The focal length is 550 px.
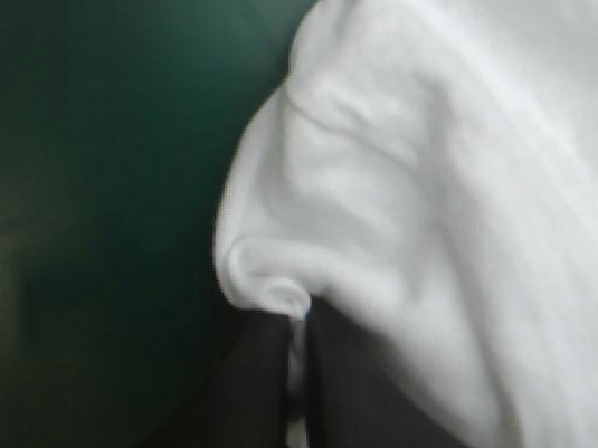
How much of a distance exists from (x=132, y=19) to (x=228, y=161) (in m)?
0.03

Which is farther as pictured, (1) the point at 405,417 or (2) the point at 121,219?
(2) the point at 121,219

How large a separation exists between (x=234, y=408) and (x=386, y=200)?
0.06 m

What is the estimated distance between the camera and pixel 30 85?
106mm

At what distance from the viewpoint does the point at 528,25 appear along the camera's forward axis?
0.12 metres

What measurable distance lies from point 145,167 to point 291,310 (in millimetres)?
41

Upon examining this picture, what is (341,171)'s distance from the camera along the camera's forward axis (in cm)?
11.4

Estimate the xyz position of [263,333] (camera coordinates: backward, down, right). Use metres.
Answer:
(-0.098, 0.019, -0.006)

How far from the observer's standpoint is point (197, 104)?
111mm

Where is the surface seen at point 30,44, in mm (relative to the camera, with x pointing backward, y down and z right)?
(-104, -34, -51)

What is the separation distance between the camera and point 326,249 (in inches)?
4.52

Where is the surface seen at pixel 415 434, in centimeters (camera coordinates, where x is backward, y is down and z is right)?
(-7.0, 2.6, 1.4)

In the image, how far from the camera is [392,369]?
0.12 m

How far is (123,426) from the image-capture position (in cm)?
12.7

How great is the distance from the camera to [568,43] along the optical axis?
0.12 metres

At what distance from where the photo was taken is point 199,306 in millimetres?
121

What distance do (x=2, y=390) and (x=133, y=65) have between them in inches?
2.94

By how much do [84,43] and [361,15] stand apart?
5.4 centimetres

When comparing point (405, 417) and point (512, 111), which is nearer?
point (405, 417)

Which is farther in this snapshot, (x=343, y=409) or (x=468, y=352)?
(x=468, y=352)
